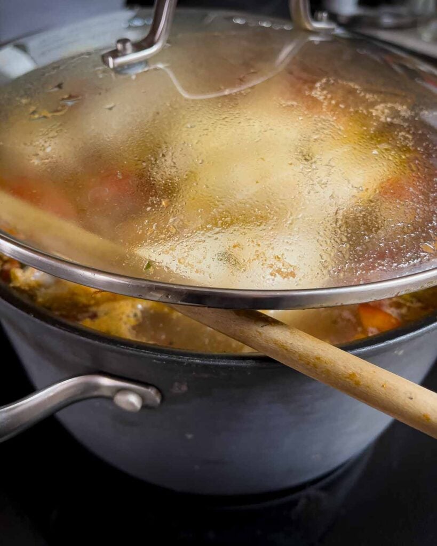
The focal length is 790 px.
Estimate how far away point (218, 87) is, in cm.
39.7
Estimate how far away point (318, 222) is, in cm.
33.6
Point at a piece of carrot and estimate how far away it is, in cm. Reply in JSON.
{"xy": [376, 318], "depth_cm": 39.7}
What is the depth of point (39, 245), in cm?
33.6
